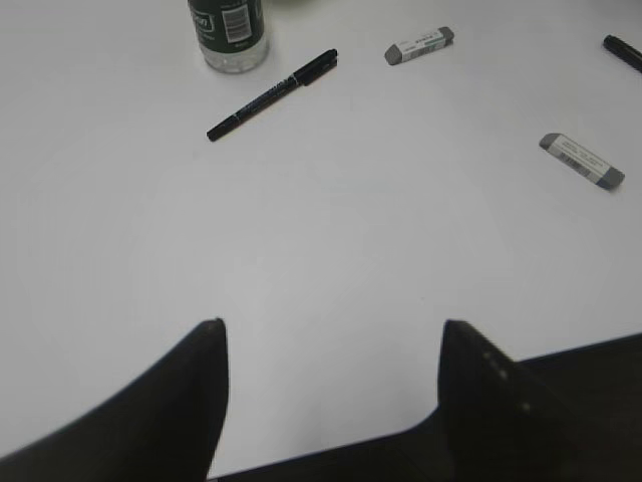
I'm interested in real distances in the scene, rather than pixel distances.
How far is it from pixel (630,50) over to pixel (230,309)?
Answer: 16.3 inches
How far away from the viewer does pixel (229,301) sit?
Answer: 13.7 inches
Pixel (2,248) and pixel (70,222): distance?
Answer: 2.0 inches
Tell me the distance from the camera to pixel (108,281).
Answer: 14.0 inches
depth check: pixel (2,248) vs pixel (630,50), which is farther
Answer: Pixel (630,50)
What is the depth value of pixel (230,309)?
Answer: 13.6 inches
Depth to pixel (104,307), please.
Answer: 13.6 inches
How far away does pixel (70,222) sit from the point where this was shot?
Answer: 14.8 inches
